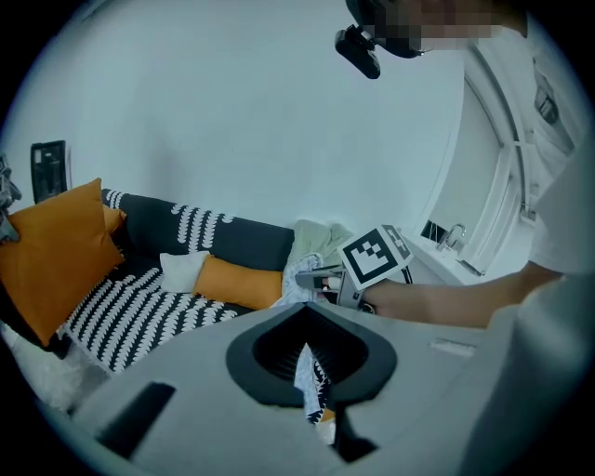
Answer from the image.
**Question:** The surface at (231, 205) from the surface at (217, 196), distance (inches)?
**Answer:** As the crow flies, the surface at (231, 205) to the surface at (217, 196) is 3.2 in.

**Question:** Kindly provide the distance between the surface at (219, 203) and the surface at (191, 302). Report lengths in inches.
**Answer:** The distance separating the surface at (219, 203) and the surface at (191, 302) is roughly 17.5 in.

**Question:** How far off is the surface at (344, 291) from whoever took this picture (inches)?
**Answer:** The depth of the surface at (344, 291) is 7.0 in.

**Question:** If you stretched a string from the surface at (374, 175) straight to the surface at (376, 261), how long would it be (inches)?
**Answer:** As the crow flies, the surface at (374, 175) to the surface at (376, 261) is 24.2 in.

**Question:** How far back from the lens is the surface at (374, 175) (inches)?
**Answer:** Measured from the camera, the surface at (374, 175) is 23.8 in away.

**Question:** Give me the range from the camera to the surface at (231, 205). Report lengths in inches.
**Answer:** In this image, the depth of the surface at (231, 205) is roughly 23.7 in.

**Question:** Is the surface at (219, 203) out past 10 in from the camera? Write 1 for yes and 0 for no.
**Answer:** 1

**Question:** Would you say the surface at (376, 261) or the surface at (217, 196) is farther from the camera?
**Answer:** As for the surface at (376, 261) and the surface at (217, 196), the farther away is the surface at (217, 196).

